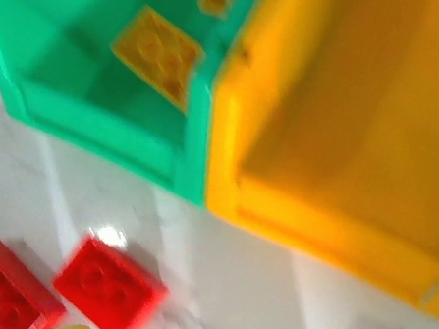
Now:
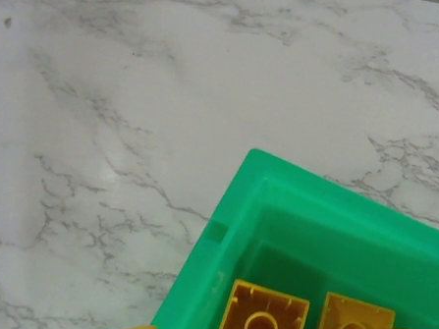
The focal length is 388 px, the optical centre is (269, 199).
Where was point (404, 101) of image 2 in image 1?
out of view
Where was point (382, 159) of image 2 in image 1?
out of view
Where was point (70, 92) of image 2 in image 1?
out of view
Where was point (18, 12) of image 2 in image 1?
out of view
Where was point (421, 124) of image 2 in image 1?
out of view
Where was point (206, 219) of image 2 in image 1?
out of view
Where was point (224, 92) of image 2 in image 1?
out of view
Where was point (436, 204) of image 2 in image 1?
out of view
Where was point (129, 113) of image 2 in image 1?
out of view
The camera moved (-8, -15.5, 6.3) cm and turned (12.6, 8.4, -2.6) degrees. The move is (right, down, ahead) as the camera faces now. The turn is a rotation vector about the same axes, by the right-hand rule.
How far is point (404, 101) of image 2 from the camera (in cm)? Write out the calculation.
Same point in image 1: out of view, so can't triangulate
Depth ≈ 24.9 cm
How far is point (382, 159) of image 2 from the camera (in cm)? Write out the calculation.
Same point in image 1: out of view, so can't triangulate
Depth ≈ 23.2 cm
